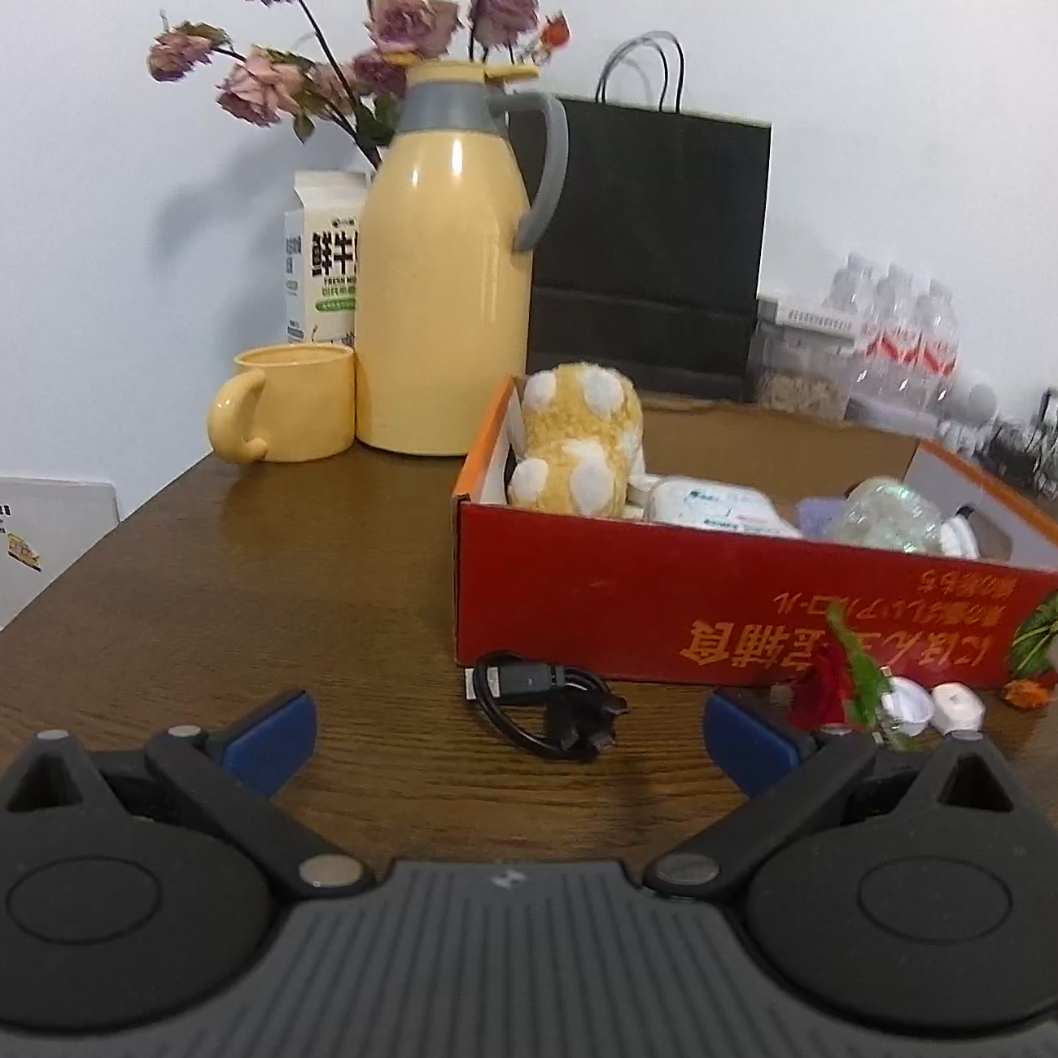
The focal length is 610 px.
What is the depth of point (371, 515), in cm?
36.3
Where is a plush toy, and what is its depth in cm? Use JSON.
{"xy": [579, 446], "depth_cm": 27.9}
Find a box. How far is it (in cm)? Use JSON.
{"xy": [629, 601], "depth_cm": 21.3}
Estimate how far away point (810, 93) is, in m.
0.505
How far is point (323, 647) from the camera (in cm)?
24.4
